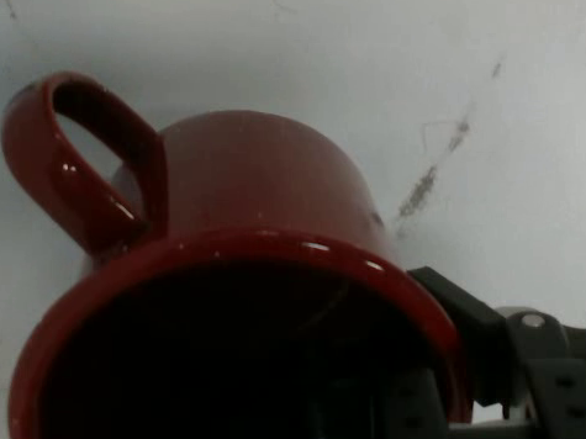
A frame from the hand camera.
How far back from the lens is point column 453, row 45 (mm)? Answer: As far as I can tell, point column 453, row 45 is 258 millimetres from the camera.
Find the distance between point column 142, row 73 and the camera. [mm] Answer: From the lens, point column 142, row 73 is about 269 millimetres away.
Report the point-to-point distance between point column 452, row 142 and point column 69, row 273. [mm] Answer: The real-world distance between point column 452, row 142 and point column 69, row 273 is approximately 148 millimetres.
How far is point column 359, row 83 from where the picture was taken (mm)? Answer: In this image, the depth of point column 359, row 83 is roughly 263 millimetres.
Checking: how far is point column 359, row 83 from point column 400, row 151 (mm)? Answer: Between point column 359, row 83 and point column 400, row 151, the distance is 28 millimetres.
